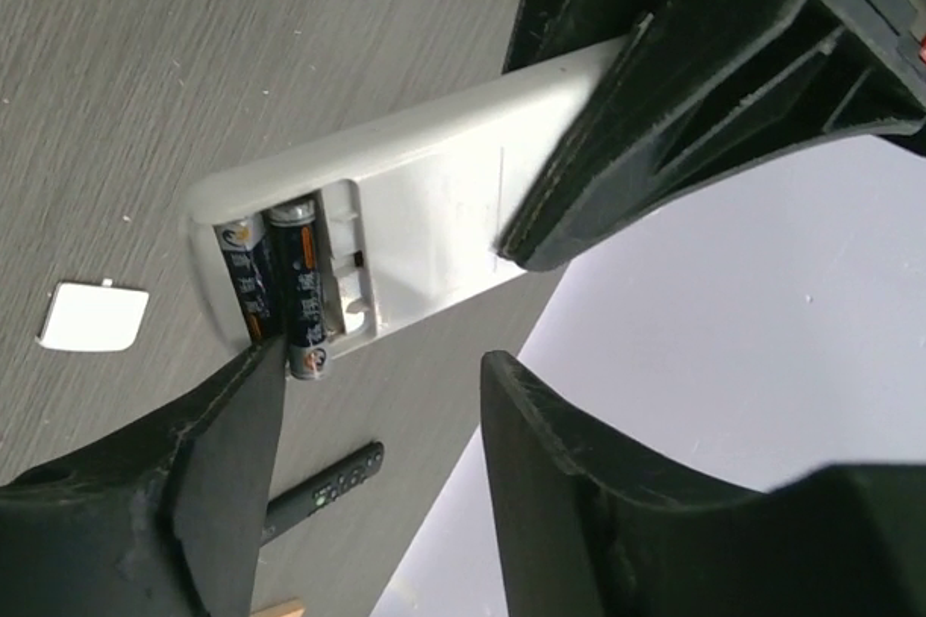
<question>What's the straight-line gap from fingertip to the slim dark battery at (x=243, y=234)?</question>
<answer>The gap from the gripper tips to the slim dark battery at (x=243, y=234) is around 1.7 in.</answer>
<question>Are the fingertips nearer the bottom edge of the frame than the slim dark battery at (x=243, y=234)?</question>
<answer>Yes.</answer>
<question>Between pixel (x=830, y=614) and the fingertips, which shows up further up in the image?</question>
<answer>The fingertips are further up in the image.</answer>
